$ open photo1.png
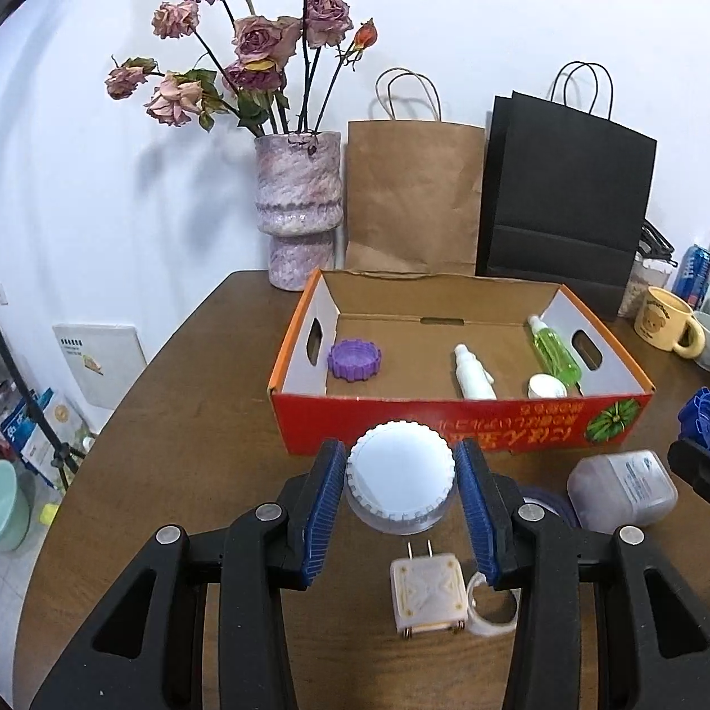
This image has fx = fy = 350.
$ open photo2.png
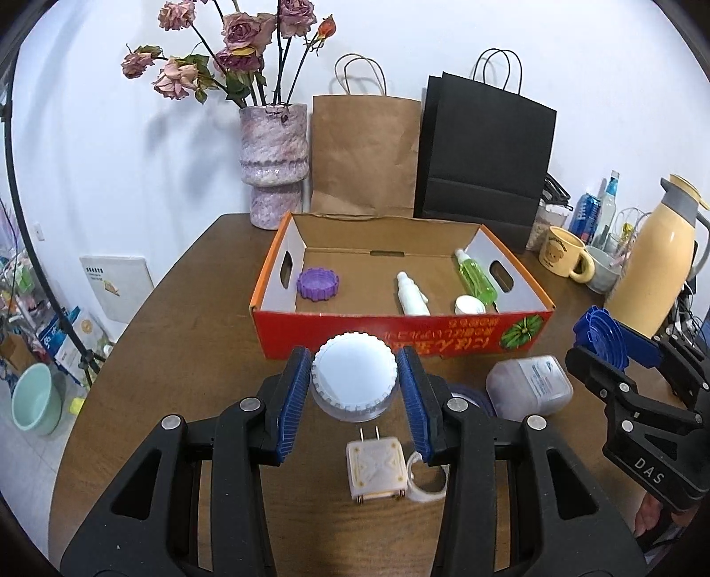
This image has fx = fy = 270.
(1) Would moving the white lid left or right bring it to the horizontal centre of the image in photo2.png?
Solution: left
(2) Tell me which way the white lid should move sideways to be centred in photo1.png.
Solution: left
